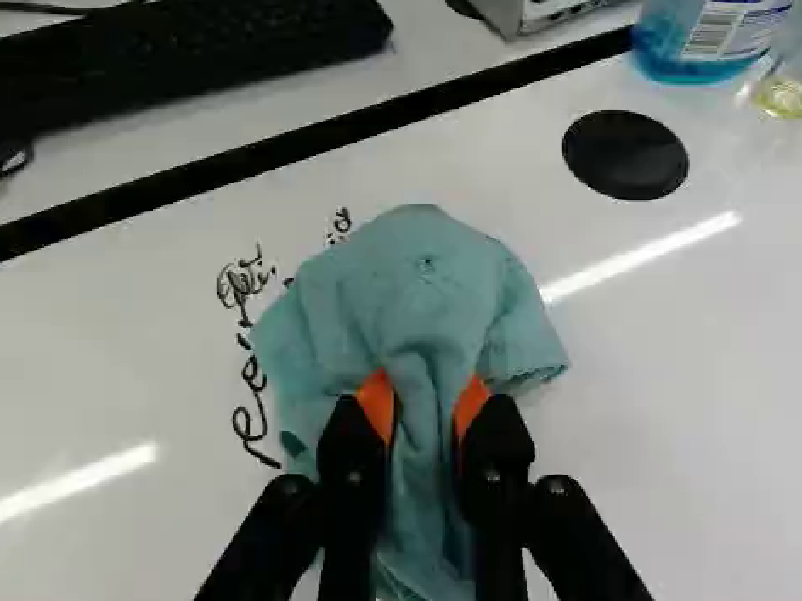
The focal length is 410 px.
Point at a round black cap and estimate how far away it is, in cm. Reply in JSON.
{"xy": [626, 155], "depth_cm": 29.6}
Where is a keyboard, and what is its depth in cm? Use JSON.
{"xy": [107, 61], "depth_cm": 29.9}
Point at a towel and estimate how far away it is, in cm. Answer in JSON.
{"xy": [338, 325], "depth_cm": 16.1}
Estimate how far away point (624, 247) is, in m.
0.264
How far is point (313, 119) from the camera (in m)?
0.309
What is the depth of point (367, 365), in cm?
15.3
